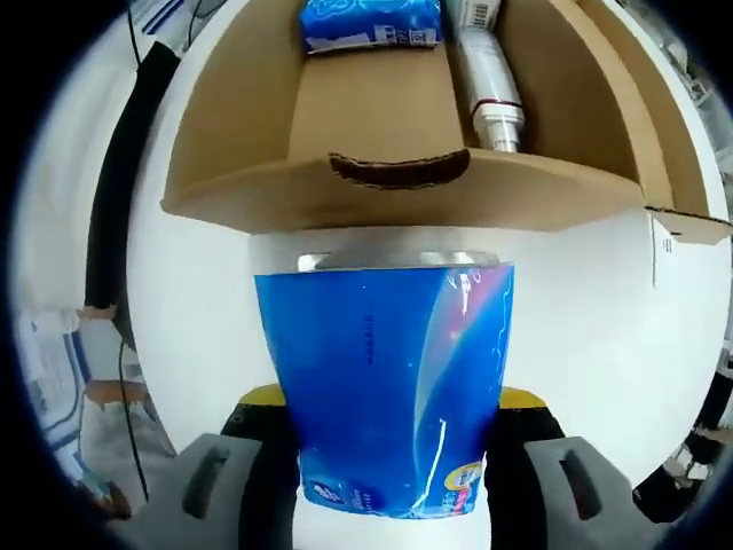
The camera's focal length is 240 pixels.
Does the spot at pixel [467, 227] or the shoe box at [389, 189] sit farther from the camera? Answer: the spot at pixel [467, 227]
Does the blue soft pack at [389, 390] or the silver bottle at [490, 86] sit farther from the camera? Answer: the silver bottle
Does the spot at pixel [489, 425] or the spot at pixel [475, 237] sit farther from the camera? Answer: the spot at pixel [475, 237]
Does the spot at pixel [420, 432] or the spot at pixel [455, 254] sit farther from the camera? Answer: the spot at pixel [455, 254]
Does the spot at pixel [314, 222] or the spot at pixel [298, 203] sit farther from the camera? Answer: the spot at pixel [314, 222]
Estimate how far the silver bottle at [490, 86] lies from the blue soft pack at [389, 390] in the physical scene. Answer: ~0.150 meters
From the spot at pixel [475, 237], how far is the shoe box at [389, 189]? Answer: ~0.085 meters
